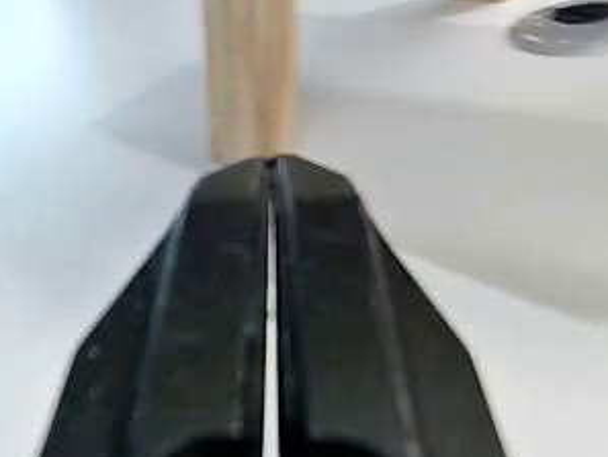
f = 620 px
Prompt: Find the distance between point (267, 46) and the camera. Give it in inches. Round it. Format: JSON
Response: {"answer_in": 8}

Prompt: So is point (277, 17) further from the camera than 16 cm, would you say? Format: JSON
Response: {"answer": true}

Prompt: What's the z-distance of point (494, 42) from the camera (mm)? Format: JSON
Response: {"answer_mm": 293}

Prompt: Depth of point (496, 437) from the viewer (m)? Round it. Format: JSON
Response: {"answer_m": 0.06}

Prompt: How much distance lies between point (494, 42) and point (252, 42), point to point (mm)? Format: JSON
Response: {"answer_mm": 138}

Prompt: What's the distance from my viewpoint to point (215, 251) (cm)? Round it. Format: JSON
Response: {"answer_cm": 7}

